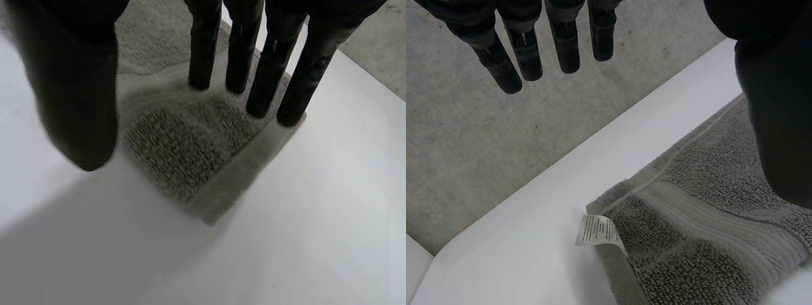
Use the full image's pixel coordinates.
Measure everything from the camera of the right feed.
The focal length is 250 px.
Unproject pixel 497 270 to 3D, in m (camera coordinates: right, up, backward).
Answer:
(-0.159, -0.164, -0.350)

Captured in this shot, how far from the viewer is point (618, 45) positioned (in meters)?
0.647

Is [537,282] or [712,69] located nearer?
[537,282]

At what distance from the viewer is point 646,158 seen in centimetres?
39.2

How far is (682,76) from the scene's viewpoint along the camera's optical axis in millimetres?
658

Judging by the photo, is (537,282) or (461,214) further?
(461,214)

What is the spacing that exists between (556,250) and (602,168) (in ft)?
0.562

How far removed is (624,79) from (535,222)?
437 millimetres

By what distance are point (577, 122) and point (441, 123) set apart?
0.299m

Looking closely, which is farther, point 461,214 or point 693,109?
point 461,214

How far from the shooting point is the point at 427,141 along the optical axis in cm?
52.4

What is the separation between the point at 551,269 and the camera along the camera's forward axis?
0.290 meters

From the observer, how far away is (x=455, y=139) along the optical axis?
544 millimetres

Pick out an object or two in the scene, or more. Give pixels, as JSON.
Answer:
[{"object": "white label", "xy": [597, 230]}, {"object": "paler ribbed band", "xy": [710, 219]}]

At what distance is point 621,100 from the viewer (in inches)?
26.61

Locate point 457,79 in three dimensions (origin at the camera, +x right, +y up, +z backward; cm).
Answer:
(-32.3, 15.9, -52.5)

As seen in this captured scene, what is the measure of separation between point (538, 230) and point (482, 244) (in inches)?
5.68

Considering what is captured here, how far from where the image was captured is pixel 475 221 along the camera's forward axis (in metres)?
0.585
